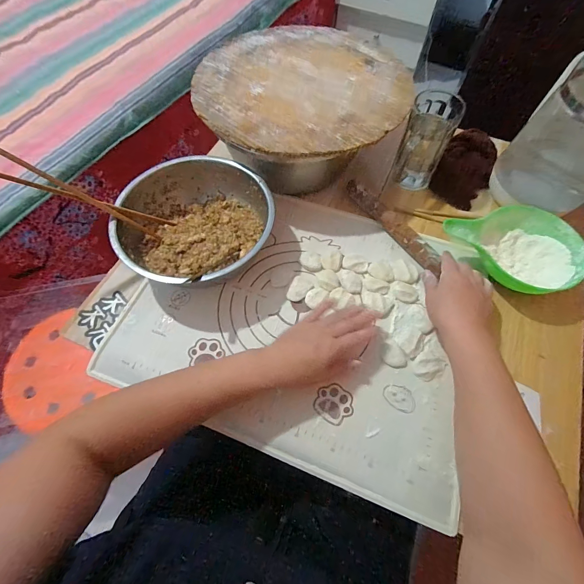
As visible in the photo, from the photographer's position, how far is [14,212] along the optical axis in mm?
651

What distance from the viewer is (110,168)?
2.642ft

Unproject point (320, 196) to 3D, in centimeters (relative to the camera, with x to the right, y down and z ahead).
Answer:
(5.4, -17.7, 58.9)

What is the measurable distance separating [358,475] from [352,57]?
2.150 feet

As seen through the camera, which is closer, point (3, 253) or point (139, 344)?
point (139, 344)

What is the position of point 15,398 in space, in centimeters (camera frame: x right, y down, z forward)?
(-55.9, 21.5, 64.2)

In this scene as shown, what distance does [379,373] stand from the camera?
1.415ft

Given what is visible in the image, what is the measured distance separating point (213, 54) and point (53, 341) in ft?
2.184

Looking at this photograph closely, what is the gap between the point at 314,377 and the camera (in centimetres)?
37.8

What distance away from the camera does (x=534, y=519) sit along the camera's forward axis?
0.258 m

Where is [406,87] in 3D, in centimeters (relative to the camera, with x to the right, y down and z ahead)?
(18.9, -33.9, 52.4)

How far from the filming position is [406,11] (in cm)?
135.0

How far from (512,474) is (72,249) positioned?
94.2cm

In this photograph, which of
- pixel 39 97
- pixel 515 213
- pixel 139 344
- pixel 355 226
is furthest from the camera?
pixel 39 97

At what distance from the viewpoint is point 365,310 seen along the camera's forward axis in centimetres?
42.8

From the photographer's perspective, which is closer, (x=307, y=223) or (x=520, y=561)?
(x=520, y=561)

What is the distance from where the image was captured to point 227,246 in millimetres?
495

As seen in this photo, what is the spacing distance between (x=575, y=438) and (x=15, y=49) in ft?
4.674

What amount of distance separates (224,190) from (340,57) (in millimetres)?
311

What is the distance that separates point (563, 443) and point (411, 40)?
1688mm

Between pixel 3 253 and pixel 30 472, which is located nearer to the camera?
pixel 30 472

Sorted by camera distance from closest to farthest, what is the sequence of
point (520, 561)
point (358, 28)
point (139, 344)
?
point (520, 561)
point (139, 344)
point (358, 28)

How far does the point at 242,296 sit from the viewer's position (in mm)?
487
